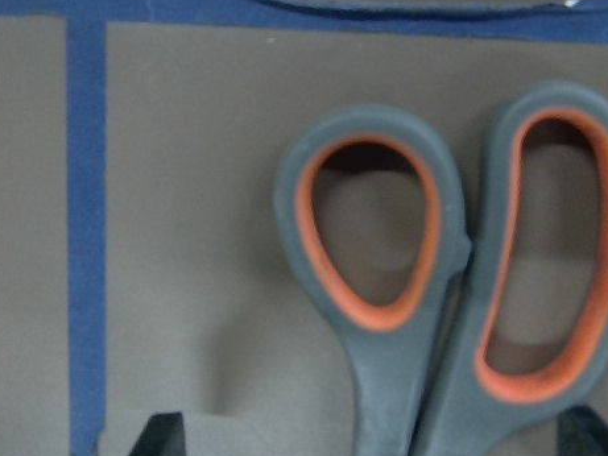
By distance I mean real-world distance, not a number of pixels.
The estimated distance from pixel (99, 370) to pixel (234, 310) is 39 millimeters.
The 3D distance between pixel (517, 345) and pixel (79, 232) comes to 108 millimeters.
The estimated depth of pixel (314, 262) from the camera is 142 millimeters.
Pixel (79, 232) appears at a camera distance of 151 millimeters.
Pixel (234, 310) sits 150 millimeters from the camera.
Pixel (99, 370) is at a depth of 158 millimeters.
The distance from the camera to pixel (317, 92) is 136 millimeters.
